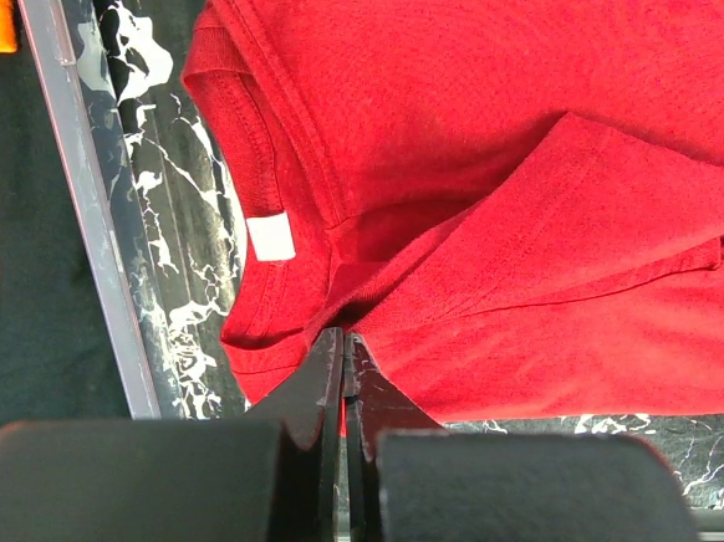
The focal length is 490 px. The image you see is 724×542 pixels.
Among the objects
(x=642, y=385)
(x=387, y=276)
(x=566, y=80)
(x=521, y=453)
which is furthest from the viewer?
(x=642, y=385)

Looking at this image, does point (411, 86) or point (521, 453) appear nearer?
point (521, 453)

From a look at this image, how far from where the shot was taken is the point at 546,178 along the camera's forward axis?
223 mm

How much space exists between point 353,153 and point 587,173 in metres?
0.109

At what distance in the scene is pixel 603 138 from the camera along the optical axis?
0.740 ft

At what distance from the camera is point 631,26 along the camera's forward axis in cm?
21.9

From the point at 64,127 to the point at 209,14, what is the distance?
9.4 cm

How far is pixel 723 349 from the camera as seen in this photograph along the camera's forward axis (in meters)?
0.283

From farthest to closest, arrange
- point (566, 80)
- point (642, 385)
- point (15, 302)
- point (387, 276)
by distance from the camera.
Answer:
point (642, 385)
point (15, 302)
point (566, 80)
point (387, 276)

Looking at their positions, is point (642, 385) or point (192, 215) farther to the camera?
point (642, 385)

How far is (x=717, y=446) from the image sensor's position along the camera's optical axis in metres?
0.315

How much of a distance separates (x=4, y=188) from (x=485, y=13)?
238 mm

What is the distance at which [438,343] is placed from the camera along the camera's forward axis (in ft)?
0.907

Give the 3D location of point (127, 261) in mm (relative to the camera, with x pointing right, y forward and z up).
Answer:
(-130, 264, 5)

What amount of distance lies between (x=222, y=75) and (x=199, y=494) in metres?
0.232

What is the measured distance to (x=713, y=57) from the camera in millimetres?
224

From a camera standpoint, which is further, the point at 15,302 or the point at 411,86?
the point at 15,302

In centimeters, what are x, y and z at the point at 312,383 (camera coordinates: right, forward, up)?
(-1.0, 9.9, -2.3)

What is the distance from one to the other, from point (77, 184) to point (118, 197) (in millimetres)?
89

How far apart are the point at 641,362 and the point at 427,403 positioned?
0.419 ft

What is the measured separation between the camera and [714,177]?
224 millimetres

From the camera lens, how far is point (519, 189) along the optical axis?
0.222 m

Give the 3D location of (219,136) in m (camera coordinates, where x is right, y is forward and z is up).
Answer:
(-0.072, 0.244, 0.068)
